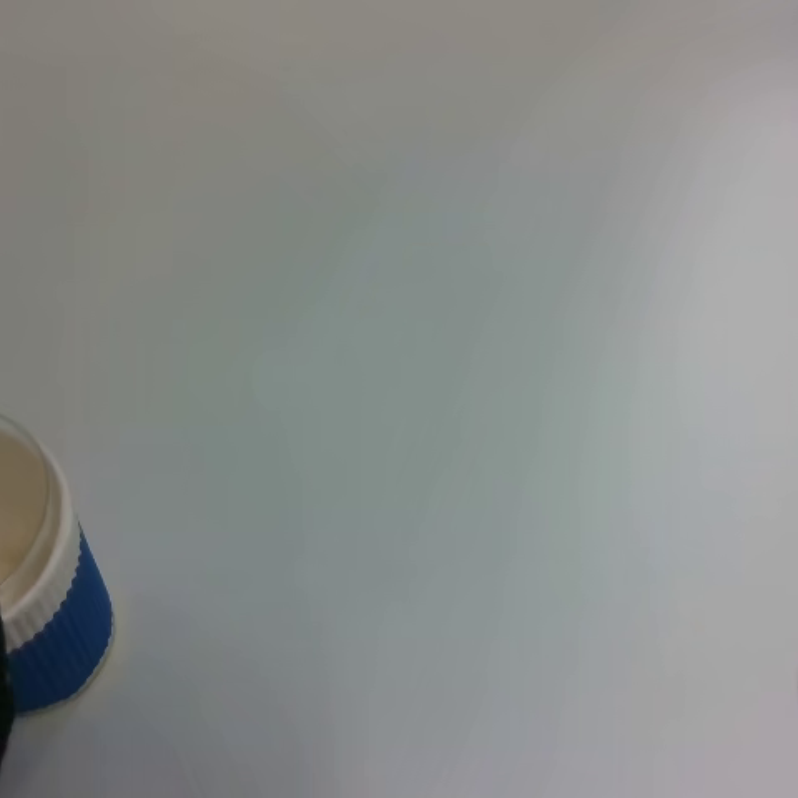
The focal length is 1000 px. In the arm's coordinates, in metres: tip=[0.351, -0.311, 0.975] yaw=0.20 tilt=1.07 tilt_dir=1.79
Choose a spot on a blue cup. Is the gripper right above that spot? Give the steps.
Blue cup: pixel (5, 567)
Where the gripper would land: below the image
Gap right in the image ~ -0.115 m
Gap up in the image ~ 0.091 m
Image right, in the arm's axes = (cos(yaw), sin(yaw)) = (cos(0.20), sin(0.20)) = (0.980, 0.199)
Image up, in the arm's axes = (-sin(yaw), cos(yaw)) = (-0.199, 0.980)
Move = gap right * image right + gap up * image up = -0.115 * (0.980, 0.199) + 0.091 * (-0.199, 0.980) = (-0.131, 0.066) m
Goal = tip + move = (0.351, -0.311) + (-0.131, 0.066) = (0.220, -0.245) m
Distance to move = sqrt((-0.131)**2 + 0.066**2) = 0.147 m
Lined up (within 0.02 m)? 0.147 >= 0.02, so no
